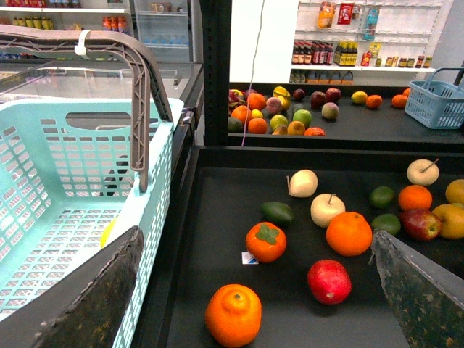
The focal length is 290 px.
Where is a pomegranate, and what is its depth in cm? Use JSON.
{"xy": [328, 281], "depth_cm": 51.4}
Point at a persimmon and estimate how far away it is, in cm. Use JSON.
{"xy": [266, 242], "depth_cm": 59.5}
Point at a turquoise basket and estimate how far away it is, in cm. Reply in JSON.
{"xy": [58, 182], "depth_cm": 51.2}
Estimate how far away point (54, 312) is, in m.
0.061
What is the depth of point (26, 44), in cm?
23.4
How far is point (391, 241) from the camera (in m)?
0.090
